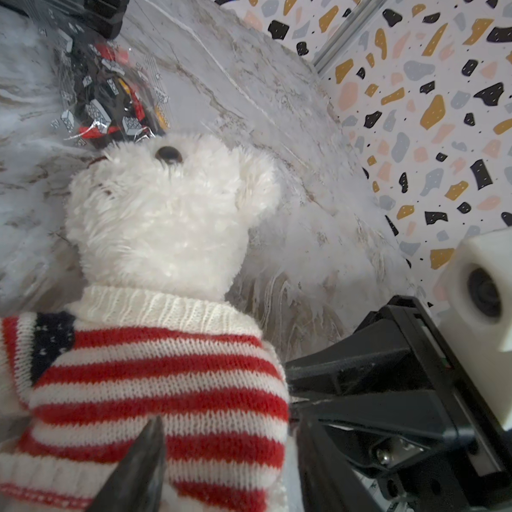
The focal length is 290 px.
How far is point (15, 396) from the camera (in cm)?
13.7
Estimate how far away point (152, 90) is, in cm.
29.9
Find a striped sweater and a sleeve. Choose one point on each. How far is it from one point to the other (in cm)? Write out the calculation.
Striped sweater: at (138, 354), depth ≈ 12.9 cm
Sleeve: at (21, 344), depth ≈ 13.4 cm
Difference across the image ≈ 5.6 cm
Depth difference = 13.4 − 12.9 = 0.5 cm
Total distance = √(difference across the image² + depth difference²) = √(5.6² + 0.5²) = 5.6 cm
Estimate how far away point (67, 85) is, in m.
0.230
